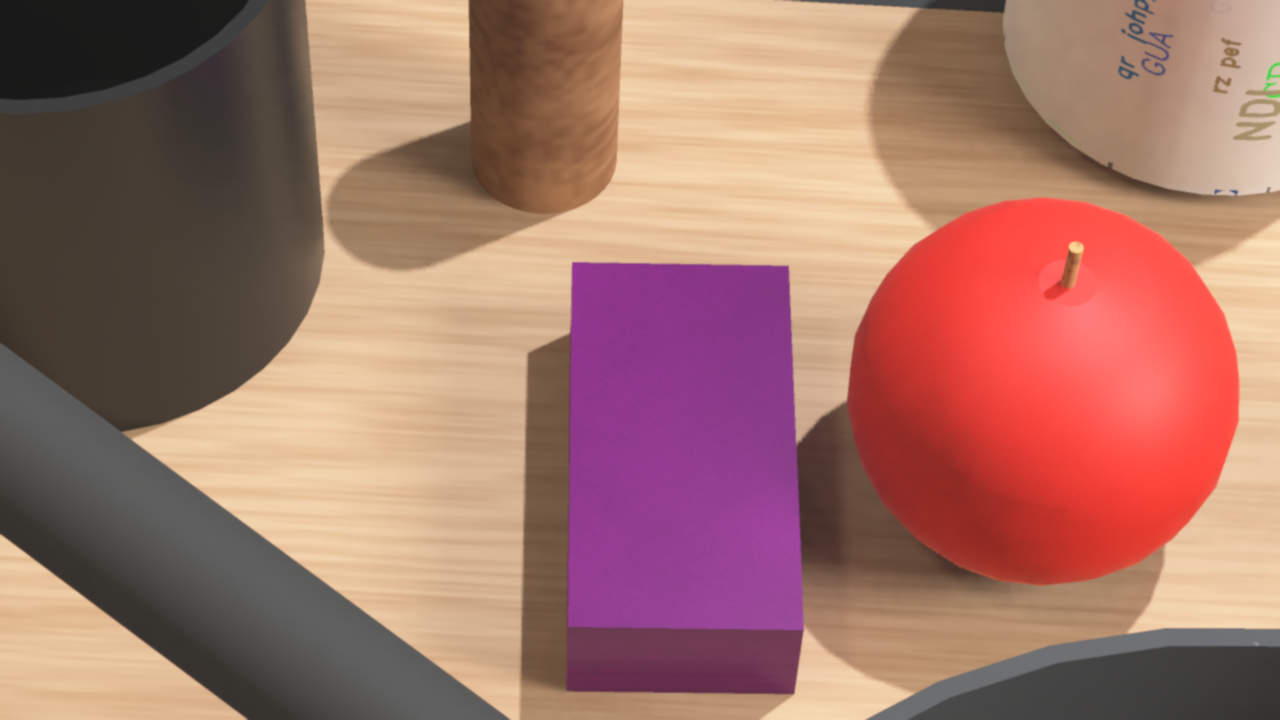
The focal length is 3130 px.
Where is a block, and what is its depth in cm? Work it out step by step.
Location: (682, 481)
Opposite edges: (684, 692), (689, 264)
Size in pixels = √((689 − 684)² + (692 − 264)²) = 428 px
Physical size ≈ 8.5 cm
Depth = focal length × physical size / size in pixels = 3130 × 8.5 / 428 = 62.2 cm
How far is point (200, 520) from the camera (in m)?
0.439
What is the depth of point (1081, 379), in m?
0.542
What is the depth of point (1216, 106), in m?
0.618
